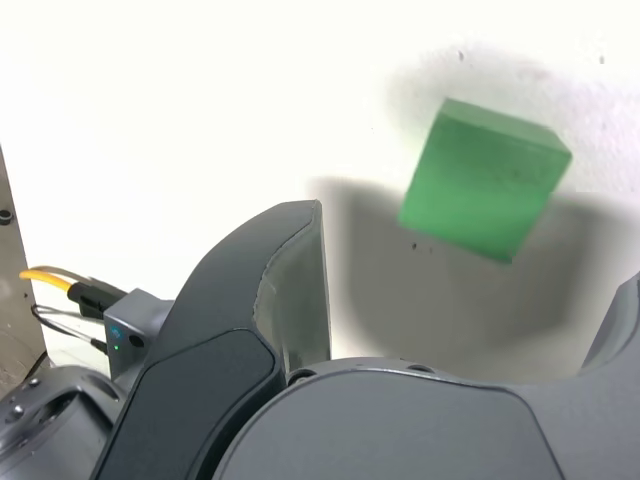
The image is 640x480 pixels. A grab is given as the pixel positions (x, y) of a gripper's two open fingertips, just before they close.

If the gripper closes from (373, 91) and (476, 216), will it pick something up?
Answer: No

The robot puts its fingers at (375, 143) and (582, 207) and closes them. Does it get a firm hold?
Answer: Yes

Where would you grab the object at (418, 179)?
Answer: [[397, 140], [560, 198]]

